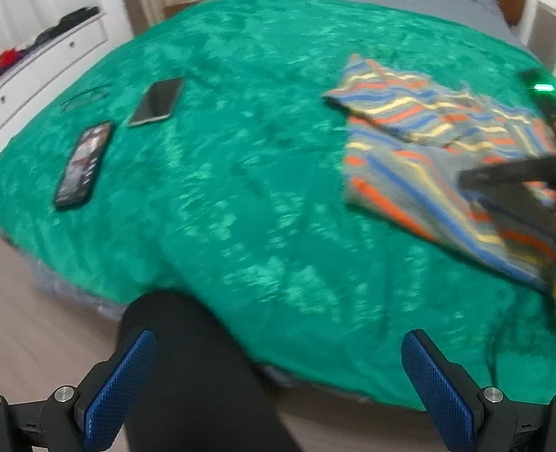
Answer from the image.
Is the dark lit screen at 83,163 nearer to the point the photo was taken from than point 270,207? no
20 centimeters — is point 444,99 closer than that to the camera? no
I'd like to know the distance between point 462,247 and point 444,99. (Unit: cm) About 29.4 centimeters, straight-line.
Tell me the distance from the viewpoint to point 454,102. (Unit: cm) I'd say 38.4 centimeters.
